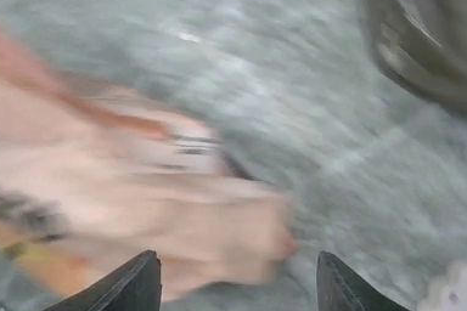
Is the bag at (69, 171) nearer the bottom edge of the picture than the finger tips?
no
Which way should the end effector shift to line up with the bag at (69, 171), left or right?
left
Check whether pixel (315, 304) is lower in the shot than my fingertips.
yes
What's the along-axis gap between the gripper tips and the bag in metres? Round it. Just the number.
0.04
